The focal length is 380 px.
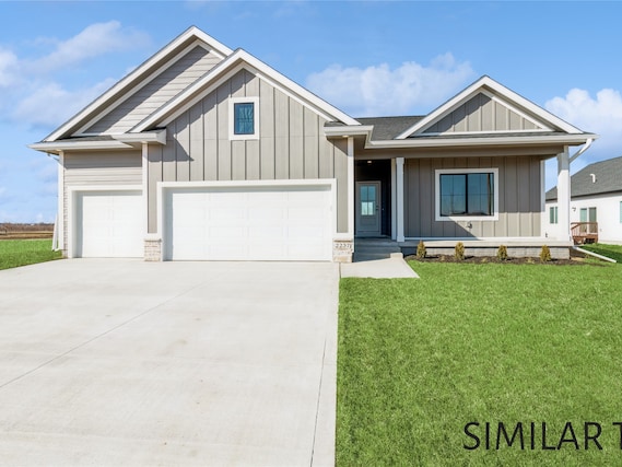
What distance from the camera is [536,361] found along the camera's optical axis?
12.5ft

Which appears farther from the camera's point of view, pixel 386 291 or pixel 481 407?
pixel 386 291

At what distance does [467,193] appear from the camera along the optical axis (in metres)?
12.7

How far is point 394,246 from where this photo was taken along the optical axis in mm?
11567

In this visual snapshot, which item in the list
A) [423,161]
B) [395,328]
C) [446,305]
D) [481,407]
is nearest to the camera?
[481,407]

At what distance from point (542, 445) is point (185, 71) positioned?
1397cm

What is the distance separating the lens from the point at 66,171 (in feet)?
41.2

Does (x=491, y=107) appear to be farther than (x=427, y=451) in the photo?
Yes

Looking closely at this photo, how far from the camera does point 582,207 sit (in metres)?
23.8

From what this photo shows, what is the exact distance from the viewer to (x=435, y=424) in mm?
2760

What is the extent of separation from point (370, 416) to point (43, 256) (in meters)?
13.3

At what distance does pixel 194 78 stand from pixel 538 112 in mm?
11266

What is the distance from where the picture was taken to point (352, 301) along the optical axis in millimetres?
6095

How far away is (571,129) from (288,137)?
28.2ft

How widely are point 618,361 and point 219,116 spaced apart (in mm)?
10052

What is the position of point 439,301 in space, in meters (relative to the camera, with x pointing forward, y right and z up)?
(6.02, 2.05, -1.08)

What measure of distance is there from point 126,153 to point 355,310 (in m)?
10.1

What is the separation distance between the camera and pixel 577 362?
3.78 m

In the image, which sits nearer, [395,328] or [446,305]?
[395,328]

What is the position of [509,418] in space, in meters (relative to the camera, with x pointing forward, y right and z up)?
(2.85, 1.50, -1.39)

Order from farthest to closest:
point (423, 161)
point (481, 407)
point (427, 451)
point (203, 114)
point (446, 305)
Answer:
point (423, 161) → point (203, 114) → point (446, 305) → point (481, 407) → point (427, 451)

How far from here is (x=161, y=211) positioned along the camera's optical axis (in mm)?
11000

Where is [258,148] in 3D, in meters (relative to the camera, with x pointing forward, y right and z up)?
(10.64, -1.46, 2.38)
